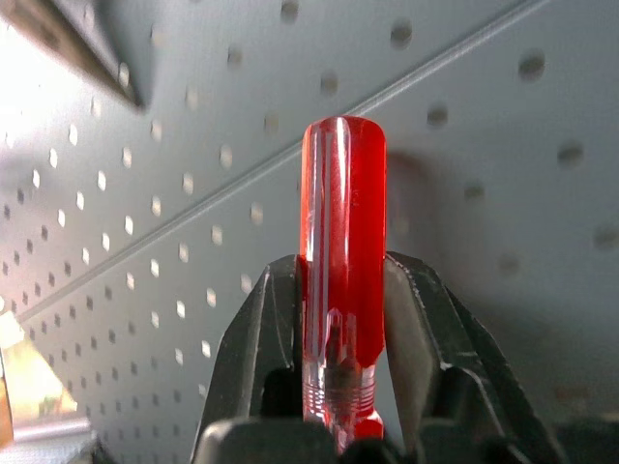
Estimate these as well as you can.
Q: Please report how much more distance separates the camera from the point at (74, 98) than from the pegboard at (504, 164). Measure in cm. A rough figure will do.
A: 7
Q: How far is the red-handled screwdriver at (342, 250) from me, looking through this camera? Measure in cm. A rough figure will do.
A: 10
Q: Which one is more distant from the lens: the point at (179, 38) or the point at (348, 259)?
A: point at (179, 38)
